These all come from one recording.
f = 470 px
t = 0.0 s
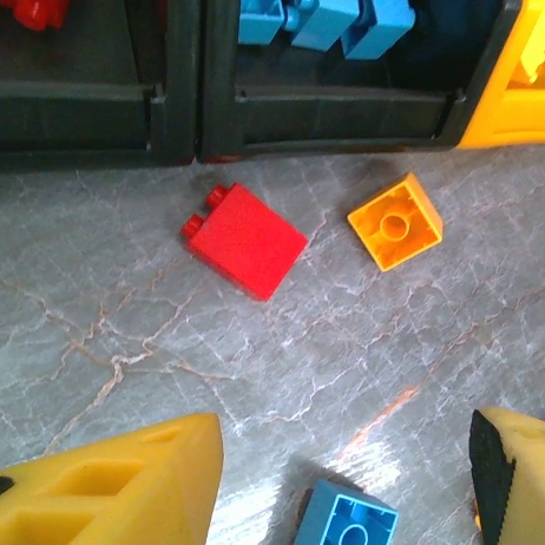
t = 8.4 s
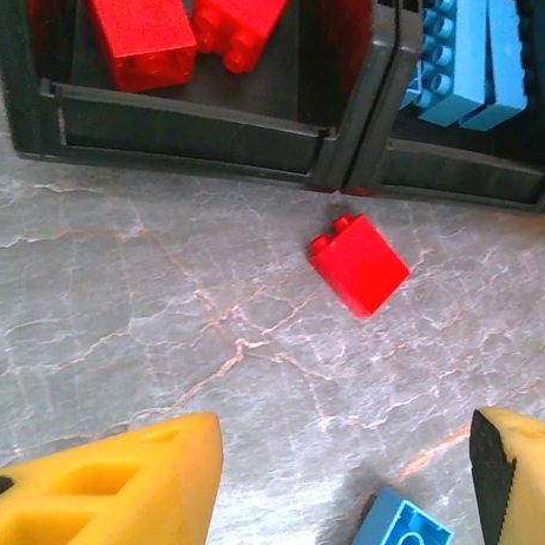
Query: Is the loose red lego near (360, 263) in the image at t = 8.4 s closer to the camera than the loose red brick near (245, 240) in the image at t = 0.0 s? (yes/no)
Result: No
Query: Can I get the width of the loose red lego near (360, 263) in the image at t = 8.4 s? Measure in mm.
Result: About 35 millimeters
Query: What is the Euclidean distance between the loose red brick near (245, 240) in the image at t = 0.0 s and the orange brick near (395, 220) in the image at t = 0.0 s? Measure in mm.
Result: About 70 millimeters
